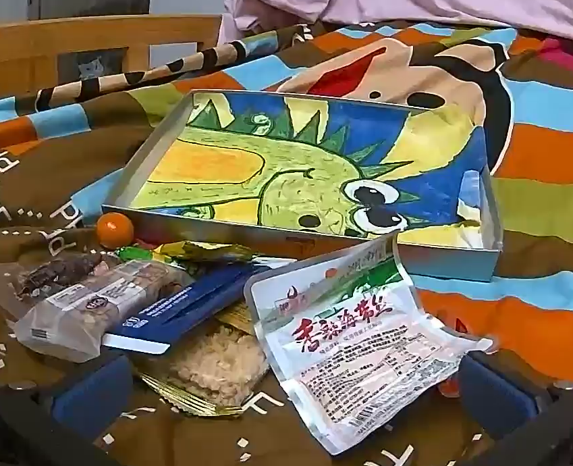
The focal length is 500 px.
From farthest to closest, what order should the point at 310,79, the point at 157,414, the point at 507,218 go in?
1. the point at 310,79
2. the point at 507,218
3. the point at 157,414

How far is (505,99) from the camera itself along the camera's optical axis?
1.882ft

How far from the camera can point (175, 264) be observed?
380mm

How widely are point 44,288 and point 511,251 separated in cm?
38.7

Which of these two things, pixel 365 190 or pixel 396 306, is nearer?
pixel 396 306

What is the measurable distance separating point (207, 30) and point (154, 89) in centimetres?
40.0

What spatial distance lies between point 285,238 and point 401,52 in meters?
0.38

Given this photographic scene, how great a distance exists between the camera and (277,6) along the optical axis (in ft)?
2.94

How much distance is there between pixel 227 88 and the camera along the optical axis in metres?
0.67

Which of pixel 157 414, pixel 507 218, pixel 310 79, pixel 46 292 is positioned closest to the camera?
pixel 157 414

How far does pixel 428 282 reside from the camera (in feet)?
1.30

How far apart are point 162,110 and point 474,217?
378 mm

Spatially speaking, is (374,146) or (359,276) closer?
(359,276)

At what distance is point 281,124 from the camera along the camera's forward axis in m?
0.59

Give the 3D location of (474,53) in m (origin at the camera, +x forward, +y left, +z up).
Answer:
(0.626, -0.256, 0.246)

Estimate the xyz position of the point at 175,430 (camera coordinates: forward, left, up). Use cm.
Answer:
(23.5, 5.6, -9.9)

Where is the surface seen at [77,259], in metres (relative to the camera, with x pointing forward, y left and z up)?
(0.367, 0.162, -0.021)

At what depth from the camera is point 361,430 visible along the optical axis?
0.23m

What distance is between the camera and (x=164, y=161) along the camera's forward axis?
0.54 meters

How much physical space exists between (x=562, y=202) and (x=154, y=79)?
22.13 inches

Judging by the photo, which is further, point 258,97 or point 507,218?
point 258,97

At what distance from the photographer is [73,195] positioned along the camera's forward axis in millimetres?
427
